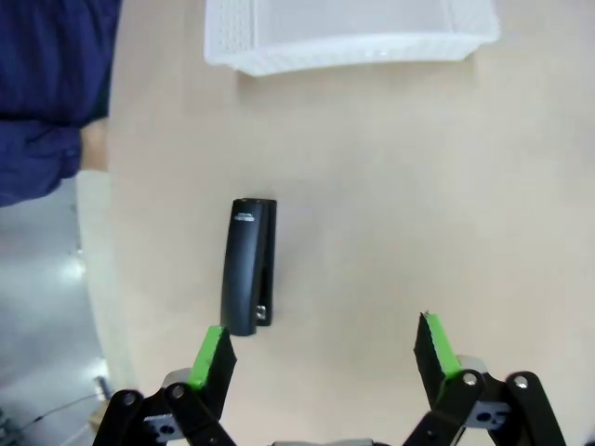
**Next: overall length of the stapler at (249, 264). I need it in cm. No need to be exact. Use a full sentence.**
Measured along its longest side, the stapler at (249, 264) is about 11 cm.

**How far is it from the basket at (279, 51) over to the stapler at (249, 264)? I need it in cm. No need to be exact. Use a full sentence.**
distance from the basket at (279, 51) to the stapler at (249, 264) is roughly 17 cm

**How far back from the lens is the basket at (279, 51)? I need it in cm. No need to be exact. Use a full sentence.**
The basket at (279, 51) lies at roughly 22 cm from the camera.

